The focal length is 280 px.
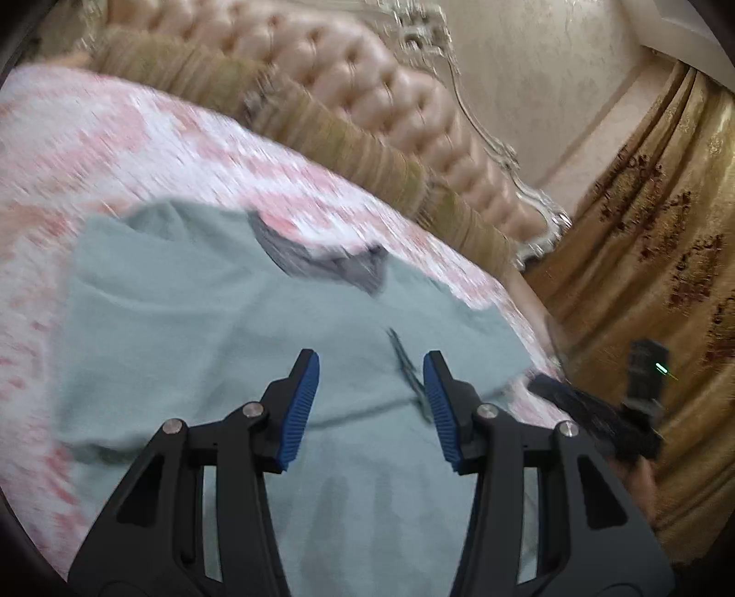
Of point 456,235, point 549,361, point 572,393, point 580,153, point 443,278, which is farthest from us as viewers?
point 580,153

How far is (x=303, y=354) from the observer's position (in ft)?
0.37

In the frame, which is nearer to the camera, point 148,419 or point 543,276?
point 148,419

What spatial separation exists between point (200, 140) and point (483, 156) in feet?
3.42

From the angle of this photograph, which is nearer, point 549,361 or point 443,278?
point 443,278

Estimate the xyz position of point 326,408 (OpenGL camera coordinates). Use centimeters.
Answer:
(-2.7, -7.1, -15.3)

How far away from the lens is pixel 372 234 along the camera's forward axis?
14.42 inches

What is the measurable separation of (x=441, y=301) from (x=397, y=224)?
17.1cm

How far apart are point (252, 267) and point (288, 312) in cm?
4.0

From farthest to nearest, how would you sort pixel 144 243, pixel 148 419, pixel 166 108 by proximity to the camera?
1. pixel 166 108
2. pixel 144 243
3. pixel 148 419

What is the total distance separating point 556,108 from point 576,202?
1.699 feet

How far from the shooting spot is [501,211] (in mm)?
1089

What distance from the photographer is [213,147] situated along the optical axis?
26.0cm

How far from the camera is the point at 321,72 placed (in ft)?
1.98

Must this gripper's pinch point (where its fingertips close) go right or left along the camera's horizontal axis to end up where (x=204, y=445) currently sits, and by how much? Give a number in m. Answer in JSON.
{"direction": "left", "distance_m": 0.049}

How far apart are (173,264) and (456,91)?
3.712ft

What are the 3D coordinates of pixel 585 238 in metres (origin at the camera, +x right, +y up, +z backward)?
(0.987, 0.225, -1.024)

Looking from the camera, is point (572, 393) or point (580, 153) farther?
point (580, 153)

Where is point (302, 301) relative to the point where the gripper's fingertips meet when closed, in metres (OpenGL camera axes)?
(-0.049, 0.024, -0.064)

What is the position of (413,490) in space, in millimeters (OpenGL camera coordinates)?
(26, -130, -145)

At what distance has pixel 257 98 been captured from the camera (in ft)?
1.64

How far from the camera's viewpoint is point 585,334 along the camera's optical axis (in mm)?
951

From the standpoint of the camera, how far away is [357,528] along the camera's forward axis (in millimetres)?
108

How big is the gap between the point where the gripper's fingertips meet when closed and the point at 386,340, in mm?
98

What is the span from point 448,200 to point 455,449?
86.0cm

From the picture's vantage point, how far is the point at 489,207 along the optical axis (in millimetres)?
1054

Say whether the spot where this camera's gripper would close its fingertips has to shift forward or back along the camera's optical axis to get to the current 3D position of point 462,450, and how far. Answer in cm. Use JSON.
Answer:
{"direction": "back", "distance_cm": 6.3}
